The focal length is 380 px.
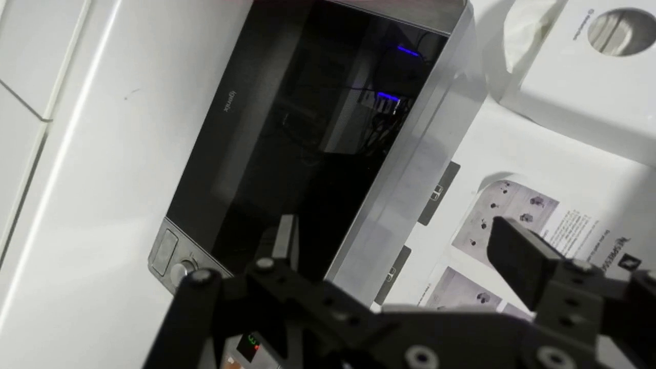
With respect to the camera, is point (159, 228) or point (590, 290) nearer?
point (590, 290)

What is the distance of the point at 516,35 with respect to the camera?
60.7 centimetres

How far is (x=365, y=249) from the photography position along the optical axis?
415mm

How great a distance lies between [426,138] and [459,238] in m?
0.373

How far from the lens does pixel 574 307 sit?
0.308 ft

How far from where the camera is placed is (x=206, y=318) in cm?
9.1

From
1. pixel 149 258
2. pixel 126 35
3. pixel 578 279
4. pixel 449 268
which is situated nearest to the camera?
pixel 578 279

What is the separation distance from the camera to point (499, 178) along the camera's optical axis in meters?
0.696

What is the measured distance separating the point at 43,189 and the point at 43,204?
1.6 centimetres

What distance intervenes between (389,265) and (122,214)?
379 millimetres

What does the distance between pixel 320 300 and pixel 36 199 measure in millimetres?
421

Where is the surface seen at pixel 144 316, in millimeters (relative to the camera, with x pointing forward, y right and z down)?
(578, -286, 201)

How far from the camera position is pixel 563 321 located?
0.089m

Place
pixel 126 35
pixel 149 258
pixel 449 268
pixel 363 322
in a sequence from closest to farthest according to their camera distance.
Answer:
pixel 363 322, pixel 126 35, pixel 149 258, pixel 449 268

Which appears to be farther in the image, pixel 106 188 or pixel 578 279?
pixel 106 188

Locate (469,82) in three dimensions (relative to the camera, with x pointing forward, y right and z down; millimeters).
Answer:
(461, 170, -127)

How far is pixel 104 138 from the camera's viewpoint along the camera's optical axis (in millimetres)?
404

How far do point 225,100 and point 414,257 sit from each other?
490mm

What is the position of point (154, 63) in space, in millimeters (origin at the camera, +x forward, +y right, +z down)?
(411, -194, -134)

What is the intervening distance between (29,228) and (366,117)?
36.1 cm

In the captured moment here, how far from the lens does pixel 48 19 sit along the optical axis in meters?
0.399

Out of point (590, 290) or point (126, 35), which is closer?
point (590, 290)

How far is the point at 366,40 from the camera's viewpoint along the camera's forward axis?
1.227 feet
